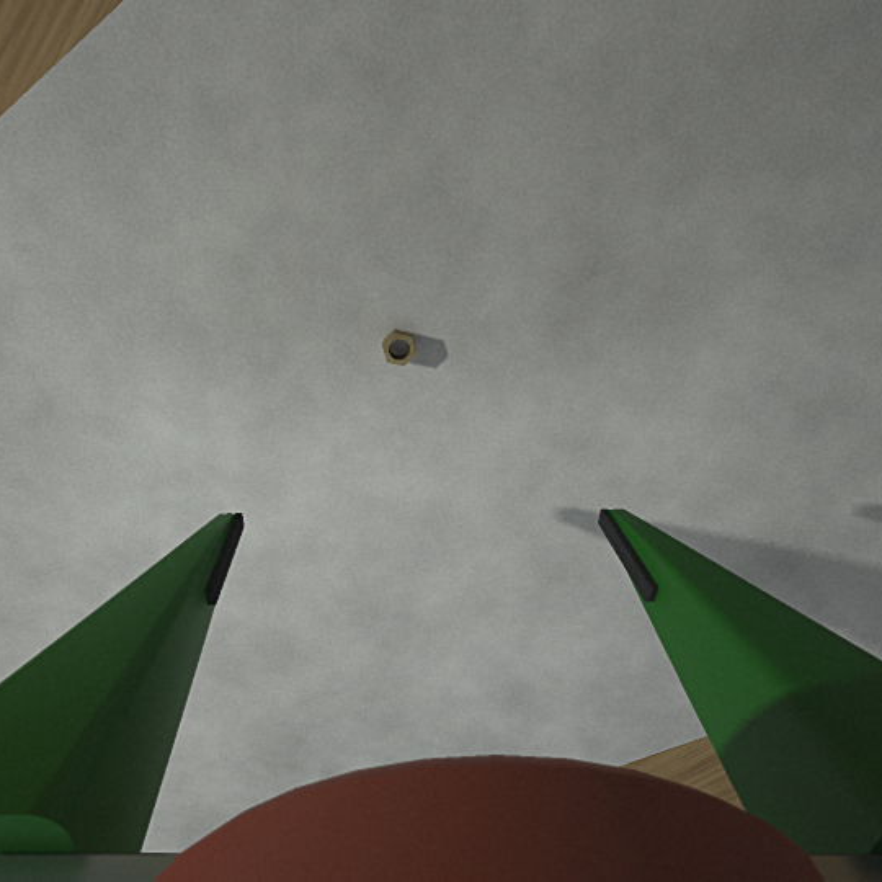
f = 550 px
To point straight at the nut located at (397,358), the robot's hand shifts in its camera picture up.
To point straight at the spot at pixel (856,193), the robot's hand shifts in its camera picture up.
To bring the tool in line with the spot at pixel (565,469), nudge it right.
